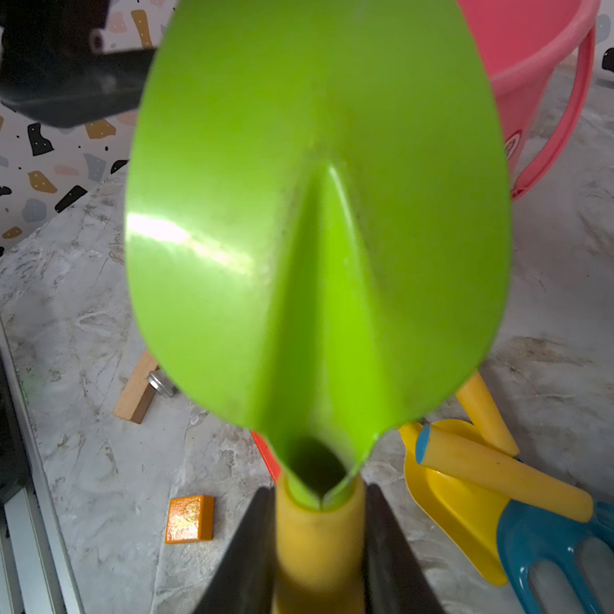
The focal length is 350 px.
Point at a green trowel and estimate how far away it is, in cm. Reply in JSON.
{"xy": [312, 209], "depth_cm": 5.2}
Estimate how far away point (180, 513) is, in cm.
26.8
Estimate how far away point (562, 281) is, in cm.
30.7
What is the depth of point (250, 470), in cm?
29.1
